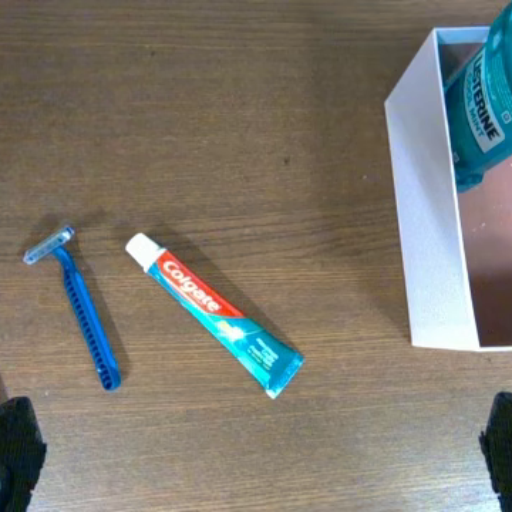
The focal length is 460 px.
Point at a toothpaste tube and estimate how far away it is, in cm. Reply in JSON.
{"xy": [263, 354], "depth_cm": 31.5}
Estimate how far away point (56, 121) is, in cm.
34.5
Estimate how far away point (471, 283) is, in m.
0.34
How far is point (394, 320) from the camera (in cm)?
33.5
